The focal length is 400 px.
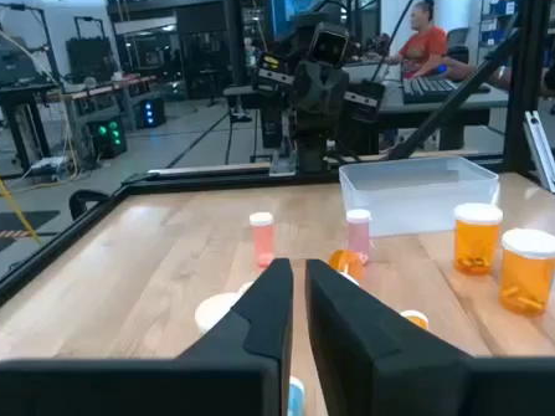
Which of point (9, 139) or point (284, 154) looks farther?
point (9, 139)

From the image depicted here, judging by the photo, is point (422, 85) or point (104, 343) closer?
point (104, 343)

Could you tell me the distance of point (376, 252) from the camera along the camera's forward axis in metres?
0.489

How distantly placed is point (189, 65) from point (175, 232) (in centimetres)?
469.0

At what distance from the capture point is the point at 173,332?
0.374 meters

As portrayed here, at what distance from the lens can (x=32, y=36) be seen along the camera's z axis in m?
4.235

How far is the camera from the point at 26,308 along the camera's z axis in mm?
428

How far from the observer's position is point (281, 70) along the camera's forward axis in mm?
552

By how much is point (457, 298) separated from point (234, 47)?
0.931 metres

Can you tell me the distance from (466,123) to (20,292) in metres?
1.053

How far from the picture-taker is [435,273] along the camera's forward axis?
1.427 ft

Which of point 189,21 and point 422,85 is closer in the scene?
point 422,85

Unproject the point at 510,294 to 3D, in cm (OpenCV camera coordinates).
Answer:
(21.0, 7.8, 36.8)

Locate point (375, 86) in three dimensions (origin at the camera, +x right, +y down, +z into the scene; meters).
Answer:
(0.137, -0.171, 0.569)

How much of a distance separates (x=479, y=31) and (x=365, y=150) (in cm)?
215.8

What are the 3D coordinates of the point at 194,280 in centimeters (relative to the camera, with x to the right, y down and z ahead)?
(-9.6, 8.3, 46.0)

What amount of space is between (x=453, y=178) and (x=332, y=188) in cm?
20.1

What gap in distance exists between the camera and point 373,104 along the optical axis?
576 mm

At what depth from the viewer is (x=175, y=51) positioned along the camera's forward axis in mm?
4788

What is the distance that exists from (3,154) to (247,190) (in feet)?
16.573

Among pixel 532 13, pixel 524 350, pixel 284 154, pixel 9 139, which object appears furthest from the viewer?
pixel 9 139

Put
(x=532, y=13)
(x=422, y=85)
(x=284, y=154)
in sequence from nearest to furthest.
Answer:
(x=532, y=13), (x=284, y=154), (x=422, y=85)

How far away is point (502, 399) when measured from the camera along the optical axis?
3.7 cm
